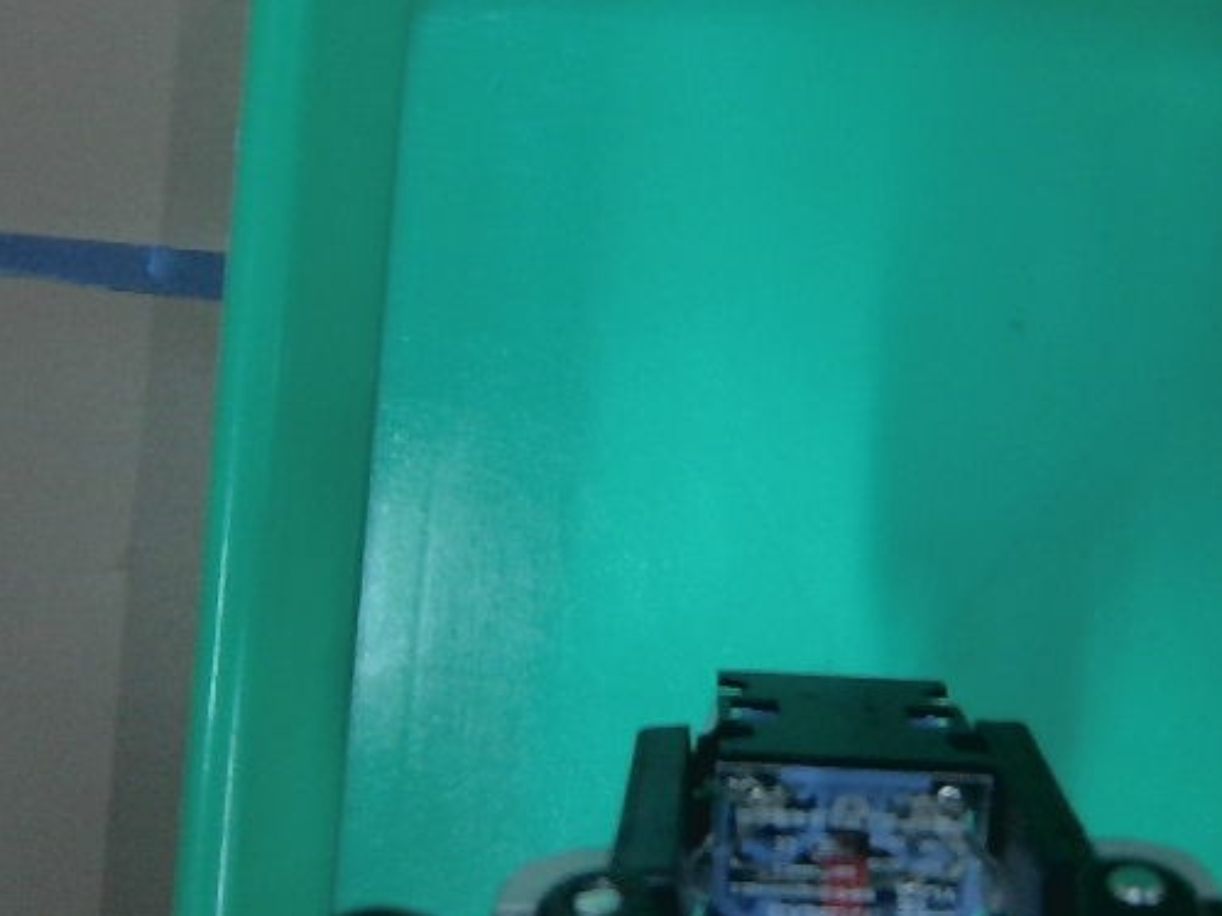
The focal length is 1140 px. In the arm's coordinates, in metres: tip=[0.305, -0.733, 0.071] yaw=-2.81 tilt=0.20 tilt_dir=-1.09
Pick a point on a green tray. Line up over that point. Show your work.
Green tray: pixel (870, 241)
Where the gripper would land: (830, 792)
Error right in the picture ≈ 0.014 m
Error up in the picture ≈ 0.092 m
Picture right, in the arm's axes = (cos(yaw), sin(yaw)) = (cos(-2.81), sin(-2.81)) = (-0.946, -0.326)
Picture up, in the arm's axes = (-sin(yaw), cos(yaw)) = (0.326, -0.946)
Move = error right * picture right + error up * picture up = 0.014 * (-0.946, -0.326) + 0.092 * (0.326, -0.946) = (0.017, -0.092) m
Target = tip + move = (0.305, -0.733) + (0.017, -0.092) = (0.322, -0.825) m
Length of the move = sqrt(0.017^2 + (-0.092)^2) = 0.094 m
Lined up before moving (within 0.02 m)? 0.094 >= 0.02, so no
